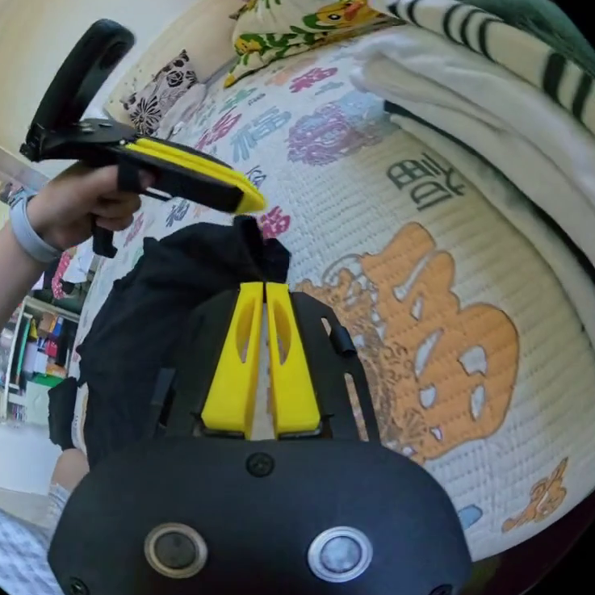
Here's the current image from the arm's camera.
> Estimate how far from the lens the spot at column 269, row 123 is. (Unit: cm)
About 37.6 centimetres
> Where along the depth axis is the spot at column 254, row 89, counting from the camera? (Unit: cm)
About 56.0 centimetres
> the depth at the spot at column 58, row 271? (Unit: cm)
About 112.1 centimetres
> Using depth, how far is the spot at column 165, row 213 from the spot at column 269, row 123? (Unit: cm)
About 32.5 centimetres
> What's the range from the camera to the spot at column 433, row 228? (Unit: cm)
About 16.8 centimetres
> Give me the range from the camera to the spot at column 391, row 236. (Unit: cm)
About 18.4 centimetres
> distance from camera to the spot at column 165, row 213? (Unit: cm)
About 47.4 centimetres
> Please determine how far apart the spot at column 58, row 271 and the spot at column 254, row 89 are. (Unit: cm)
About 188.8 centimetres
